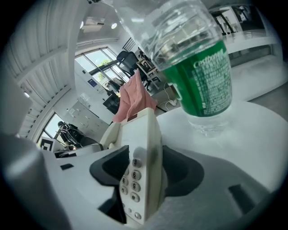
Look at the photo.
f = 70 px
(1) How far away does the point at [98, 86] sit from the point where this was shot? [centimeters] A rough figure will do. Reply in plain English.
Solution: 303cm.
(2) Looking at this photo, what's the depth of the point at [106, 116]? [centimeters] A rough figure will do. Reply in plain English.
Solution: Approximately 266cm.
(3) distance from the point at [106, 116] to the point at [98, 86]? [centimeters] A rough figure will do. Reply in plain English.
Solution: Around 175cm.
